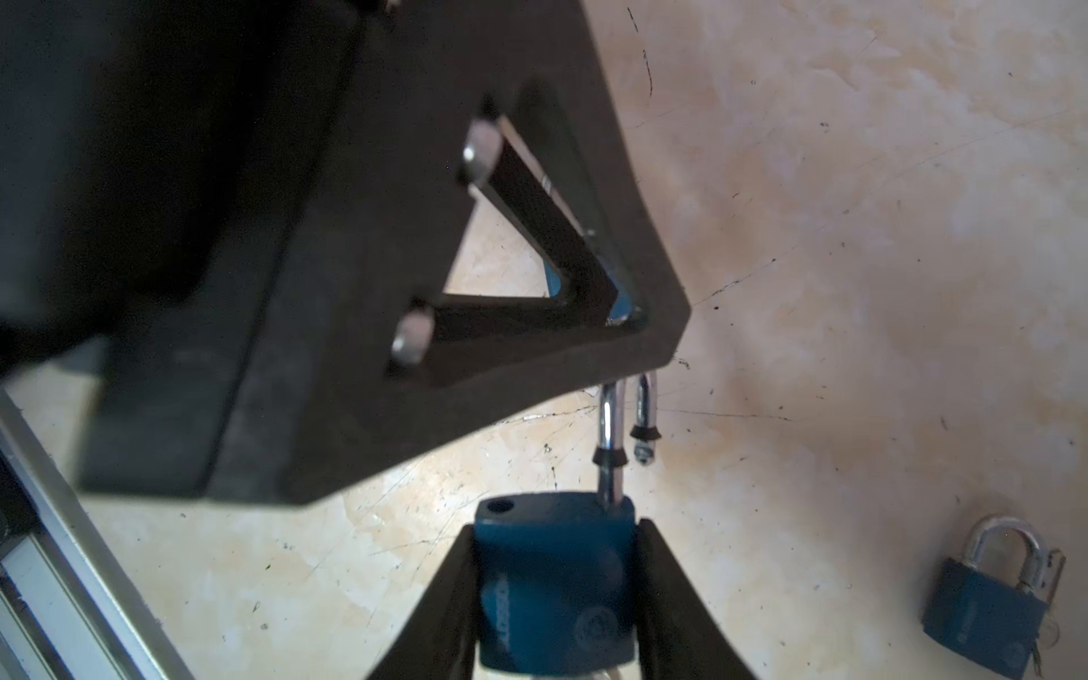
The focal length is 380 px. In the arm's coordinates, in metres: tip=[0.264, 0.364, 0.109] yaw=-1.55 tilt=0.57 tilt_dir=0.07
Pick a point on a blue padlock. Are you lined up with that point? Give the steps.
Blue padlock: pixel (553, 587)
Going straight down, the gripper lands at: (546, 550)
Gap right in the picture ≈ 0.002 m
Gap up in the picture ≈ -0.002 m
Picture right, in the arm's axes = (cos(yaw), sin(yaw)) = (cos(-1.55), sin(-1.55)) = (0.021, -1.000)
Picture up, in the arm's axes = (-sin(yaw), cos(yaw)) = (1.000, 0.021)
Move = gap right · picture right + gap up · picture up = 0.002 · (0.021, -1.000) + (-0.002) · (1.000, 0.021) = (-0.002, -0.002) m
New position = tip + move = (0.264, 0.364) + (-0.002, -0.002) = (0.262, 0.362) m
Distance to move = √((-0.002)² + (-0.002)²) = 0.003 m
Lined up (within 0.02 m)? 0.003 < 0.02, so yes
